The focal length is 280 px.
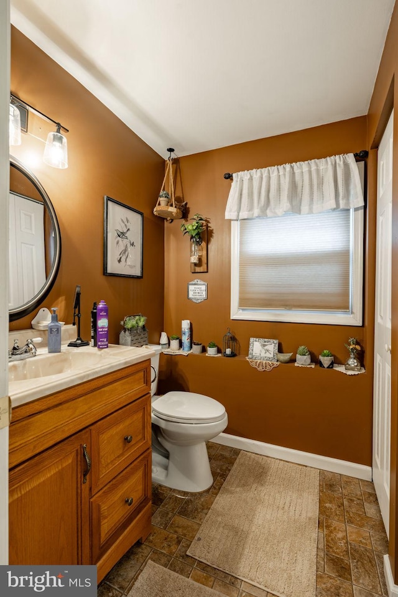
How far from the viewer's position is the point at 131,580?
1193 millimetres

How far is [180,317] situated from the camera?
2.62 m

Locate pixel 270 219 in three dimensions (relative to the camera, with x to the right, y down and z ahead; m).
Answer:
(0.59, -0.65, 2.27)

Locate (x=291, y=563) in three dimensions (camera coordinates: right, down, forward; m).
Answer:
(0.43, 1.23, 1.28)

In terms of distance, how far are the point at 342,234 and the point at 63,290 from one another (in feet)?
6.42

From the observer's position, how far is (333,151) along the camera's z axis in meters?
2.08

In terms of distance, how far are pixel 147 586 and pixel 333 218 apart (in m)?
2.38

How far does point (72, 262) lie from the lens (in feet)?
5.50

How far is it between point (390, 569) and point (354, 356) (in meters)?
1.13

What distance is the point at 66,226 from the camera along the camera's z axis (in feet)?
5.37

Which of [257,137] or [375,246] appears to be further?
[257,137]

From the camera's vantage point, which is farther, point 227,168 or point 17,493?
point 227,168

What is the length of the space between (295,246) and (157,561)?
2101mm

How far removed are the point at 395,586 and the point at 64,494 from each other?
1.35 m

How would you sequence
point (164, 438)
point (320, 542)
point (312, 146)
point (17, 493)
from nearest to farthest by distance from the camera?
1. point (17, 493)
2. point (320, 542)
3. point (164, 438)
4. point (312, 146)

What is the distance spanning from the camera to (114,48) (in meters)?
1.48

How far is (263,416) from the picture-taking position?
2.19 meters

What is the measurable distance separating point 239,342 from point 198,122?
70.2 inches

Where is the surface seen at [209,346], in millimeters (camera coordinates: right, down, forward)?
(90, 422, 2418)

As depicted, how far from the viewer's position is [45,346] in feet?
4.80

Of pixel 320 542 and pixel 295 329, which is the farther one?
pixel 295 329

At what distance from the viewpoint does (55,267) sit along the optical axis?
1.54 metres

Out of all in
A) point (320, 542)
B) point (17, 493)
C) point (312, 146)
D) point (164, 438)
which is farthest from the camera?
point (312, 146)
